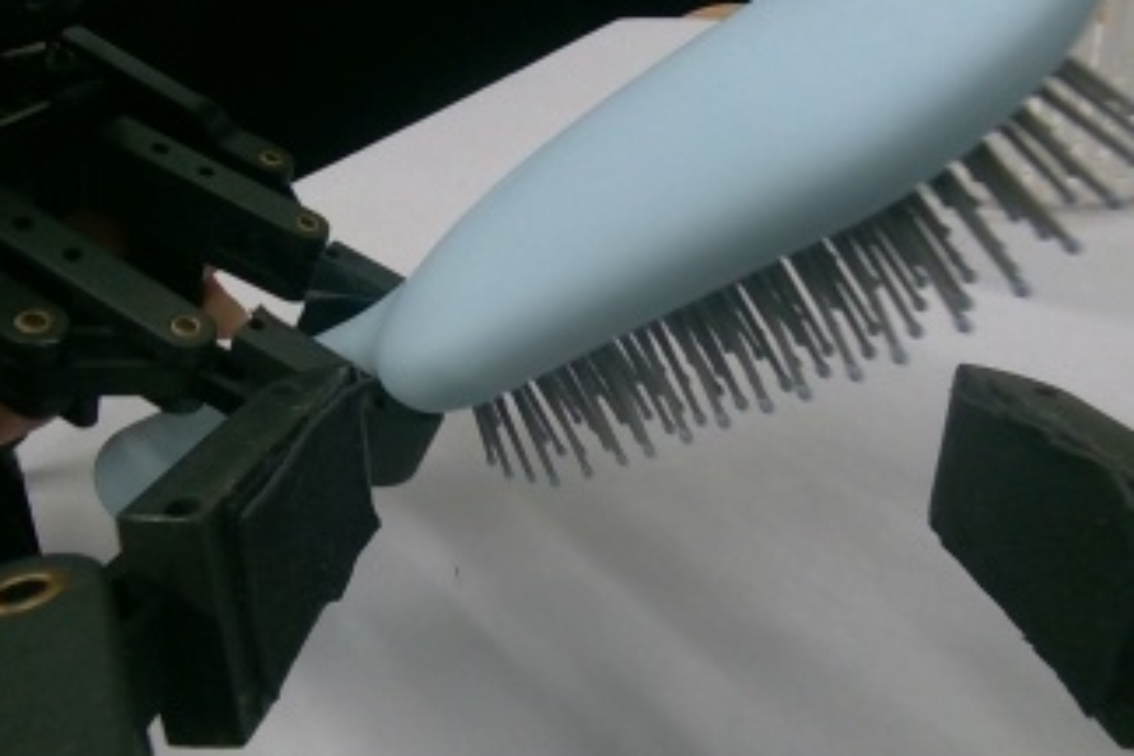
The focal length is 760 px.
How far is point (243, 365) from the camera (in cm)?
13.5
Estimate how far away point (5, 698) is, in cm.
5.1
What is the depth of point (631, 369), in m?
0.121
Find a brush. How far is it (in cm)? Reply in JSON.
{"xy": [712, 250], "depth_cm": 9.1}
